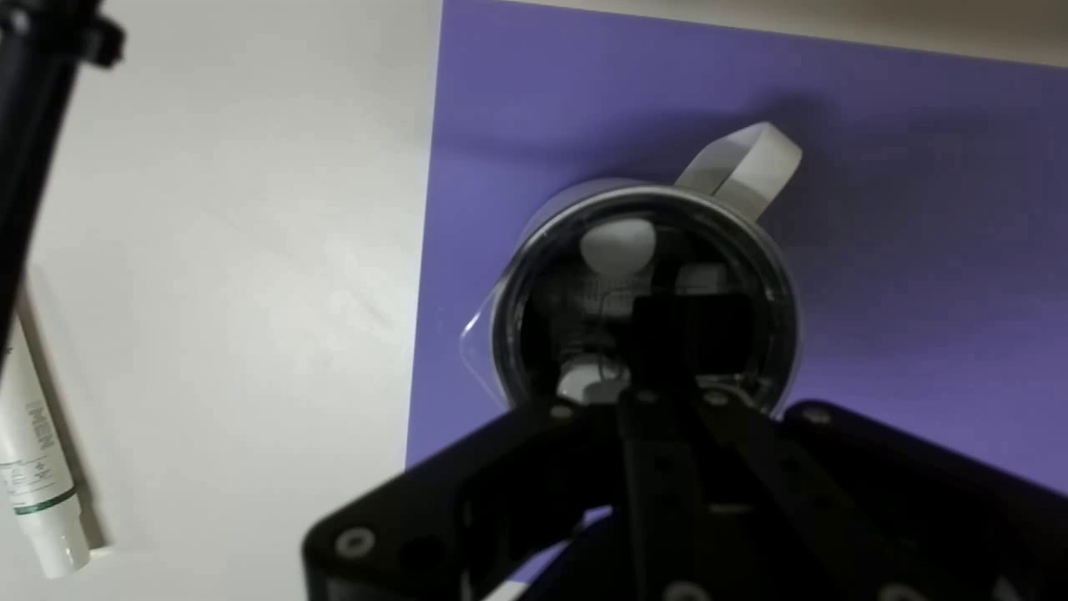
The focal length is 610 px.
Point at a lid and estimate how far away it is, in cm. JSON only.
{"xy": [602, 275], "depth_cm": 17.8}
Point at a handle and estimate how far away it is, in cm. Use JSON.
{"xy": [761, 172], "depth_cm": 17.3}
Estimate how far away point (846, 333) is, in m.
0.272
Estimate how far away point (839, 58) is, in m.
0.246
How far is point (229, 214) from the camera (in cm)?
26.5
